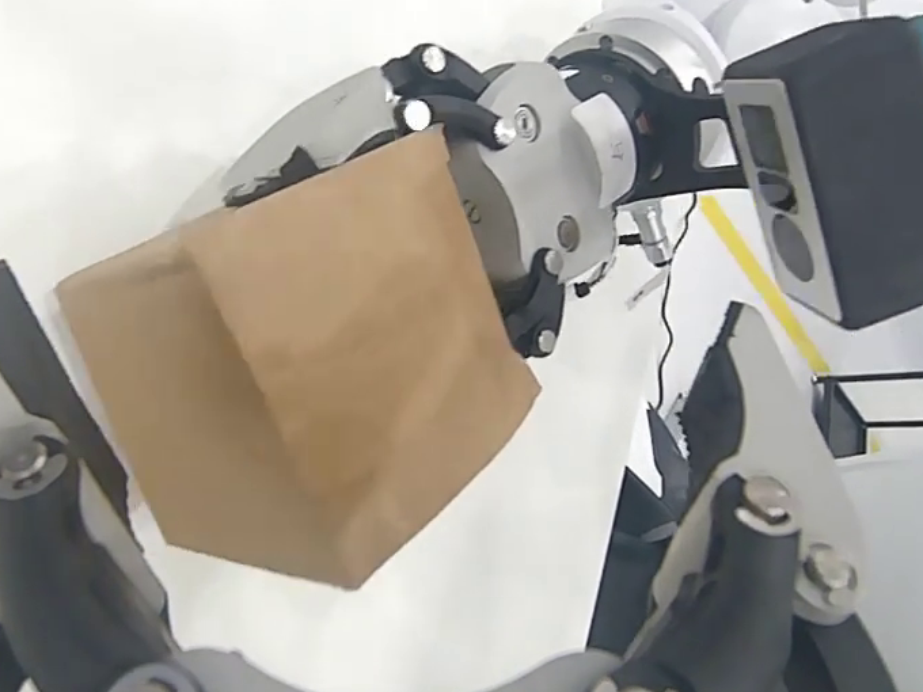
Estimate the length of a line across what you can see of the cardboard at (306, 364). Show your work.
Real size ≈ 7.9 cm
Edge pixels: (245, 207), (383, 562)
Size in the image = sqrt((383 - 245)^2 + (562 - 207)^2) = 381 px
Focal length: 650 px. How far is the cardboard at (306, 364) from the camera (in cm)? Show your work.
Depth = focal length * real size / size in the image = 650 * 7.9 / 381 = 13.5 cm
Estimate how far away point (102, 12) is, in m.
0.21
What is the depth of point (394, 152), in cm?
15.4
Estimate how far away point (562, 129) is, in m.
0.21
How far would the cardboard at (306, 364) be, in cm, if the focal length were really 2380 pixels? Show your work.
Depth = focal length * real size / size in the image = 2380 * 7.9 / 381 = 49.3 cm
